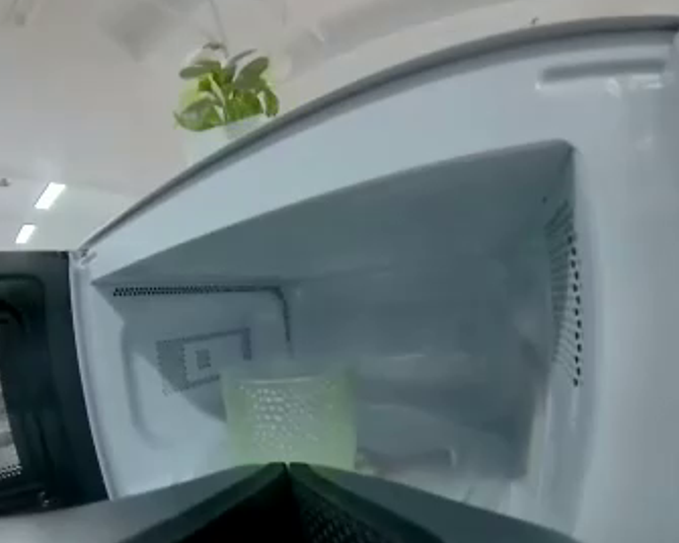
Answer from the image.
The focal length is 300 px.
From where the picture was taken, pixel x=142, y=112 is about 2.56 m away.
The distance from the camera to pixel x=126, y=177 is 2.47 m.
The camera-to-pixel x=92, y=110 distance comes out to 2.10 m.
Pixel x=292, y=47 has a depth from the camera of 2.97 m.
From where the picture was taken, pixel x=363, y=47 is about 3.10 m away.
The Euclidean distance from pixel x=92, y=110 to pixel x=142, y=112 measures 0.53 m.
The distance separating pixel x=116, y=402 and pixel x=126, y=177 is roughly 3.10 m.
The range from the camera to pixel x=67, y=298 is 0.18 m.
